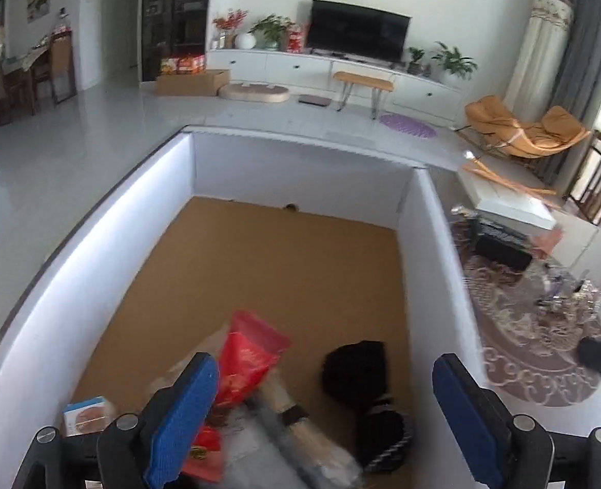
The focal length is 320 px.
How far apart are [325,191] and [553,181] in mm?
2709

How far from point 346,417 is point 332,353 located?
2.37 inches

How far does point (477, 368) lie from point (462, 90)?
3069 mm

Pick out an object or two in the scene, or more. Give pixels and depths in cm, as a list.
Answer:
- black pouch [372,405]: 22.9 cm
- small blue-and-white carton [87,415]: 17.7 cm
- white box [426,246]: 30.6 cm
- red packet [249,369]: 20.6 cm

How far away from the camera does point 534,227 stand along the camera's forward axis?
510 millimetres

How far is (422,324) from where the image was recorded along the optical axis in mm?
273

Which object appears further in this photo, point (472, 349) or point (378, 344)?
point (378, 344)

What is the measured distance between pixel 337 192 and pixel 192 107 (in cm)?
244.6

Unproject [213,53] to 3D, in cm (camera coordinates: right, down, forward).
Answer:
(-85.5, -184.9, 256.4)

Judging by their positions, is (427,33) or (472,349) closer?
(472,349)

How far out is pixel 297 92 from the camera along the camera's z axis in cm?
270.2

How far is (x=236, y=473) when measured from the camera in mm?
177

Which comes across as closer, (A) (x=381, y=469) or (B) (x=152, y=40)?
(A) (x=381, y=469)

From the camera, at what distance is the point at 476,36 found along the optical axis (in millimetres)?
2120

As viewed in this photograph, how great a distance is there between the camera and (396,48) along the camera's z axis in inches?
94.47

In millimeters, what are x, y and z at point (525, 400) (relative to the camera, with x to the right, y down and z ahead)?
(237, 161, 241)

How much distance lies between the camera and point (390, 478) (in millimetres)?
189

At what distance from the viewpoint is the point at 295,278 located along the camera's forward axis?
1.122 ft
